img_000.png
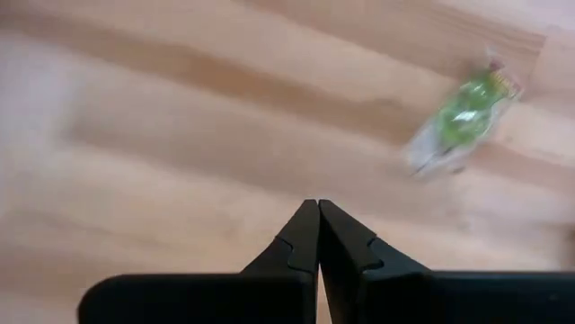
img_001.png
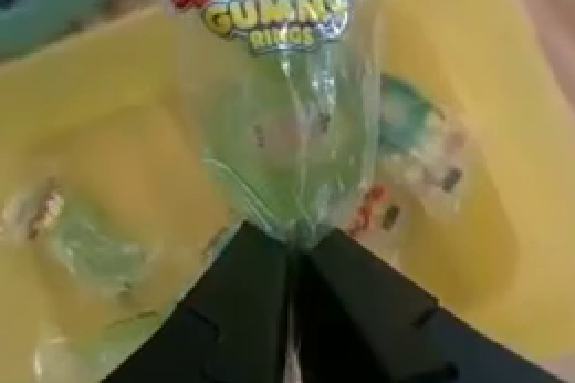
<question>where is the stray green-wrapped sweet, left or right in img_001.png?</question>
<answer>left</answer>
